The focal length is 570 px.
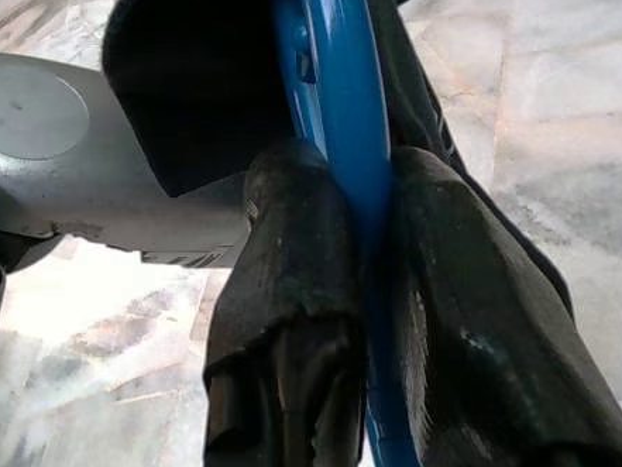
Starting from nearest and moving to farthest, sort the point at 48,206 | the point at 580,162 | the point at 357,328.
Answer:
the point at 357,328
the point at 48,206
the point at 580,162

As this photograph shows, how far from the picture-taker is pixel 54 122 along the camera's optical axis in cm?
22.7

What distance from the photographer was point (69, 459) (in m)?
0.918

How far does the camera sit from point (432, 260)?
0.207 feet

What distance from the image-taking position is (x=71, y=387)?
96.2cm

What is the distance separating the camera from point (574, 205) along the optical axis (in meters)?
0.808

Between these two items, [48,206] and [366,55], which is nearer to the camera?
[366,55]

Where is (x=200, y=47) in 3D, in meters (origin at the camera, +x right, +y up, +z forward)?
(-0.022, 0.037, 0.111)

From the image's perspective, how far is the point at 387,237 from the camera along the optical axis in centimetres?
7.4

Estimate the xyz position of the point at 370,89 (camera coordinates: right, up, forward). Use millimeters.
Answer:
(8, 19, 75)

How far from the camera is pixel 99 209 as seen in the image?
23.9 cm

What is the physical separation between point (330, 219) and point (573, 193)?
835 mm

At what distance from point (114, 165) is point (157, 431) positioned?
0.745m

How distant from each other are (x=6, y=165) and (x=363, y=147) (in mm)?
188

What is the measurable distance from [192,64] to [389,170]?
0.057 meters

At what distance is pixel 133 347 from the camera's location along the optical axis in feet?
3.104

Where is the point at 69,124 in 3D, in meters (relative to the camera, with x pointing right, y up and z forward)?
(-0.097, 0.044, 0.229)

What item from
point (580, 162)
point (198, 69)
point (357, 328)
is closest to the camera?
point (357, 328)

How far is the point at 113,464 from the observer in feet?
2.918

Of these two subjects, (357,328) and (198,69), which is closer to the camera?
(357,328)

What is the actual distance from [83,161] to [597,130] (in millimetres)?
794
